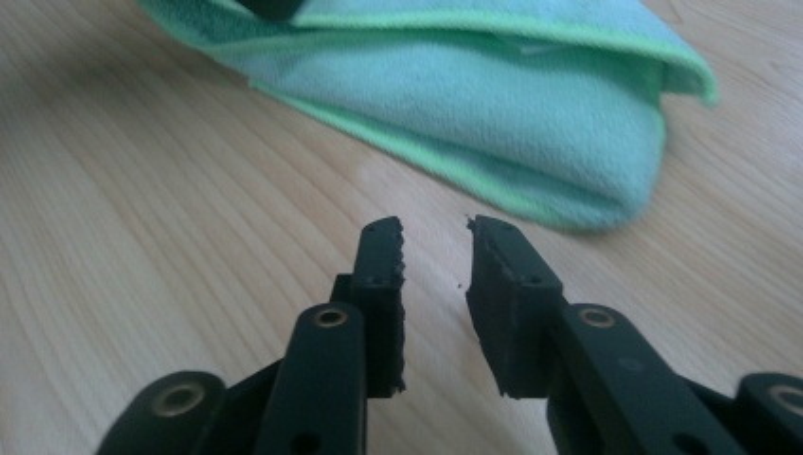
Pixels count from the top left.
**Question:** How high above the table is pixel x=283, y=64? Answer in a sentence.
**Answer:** Its height is 1.8 cm.

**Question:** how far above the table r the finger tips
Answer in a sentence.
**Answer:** I'd estimate 2.9 cm.

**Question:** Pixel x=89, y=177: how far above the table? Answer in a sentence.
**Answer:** It's 0.0 cm up.

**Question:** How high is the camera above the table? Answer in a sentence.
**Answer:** The camera is at 13.3 cm.

